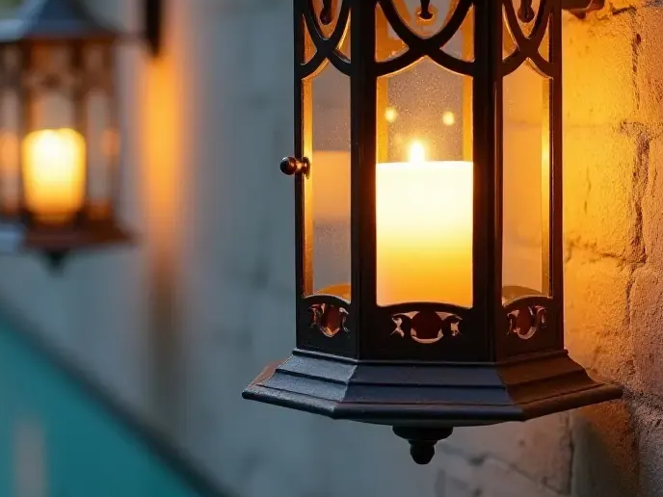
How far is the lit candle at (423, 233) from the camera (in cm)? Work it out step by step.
Edge pixels: (424, 160), (423, 302)
Real size: about 14.6 cm
Apparent size = sqrt((424 - 423)^2 + (302 - 160)^2) = 142 px
Focal length: about 1680 px
Depth = focal length * real size / apparent size = 1680 * 14.6 / 142 = 172.7 cm
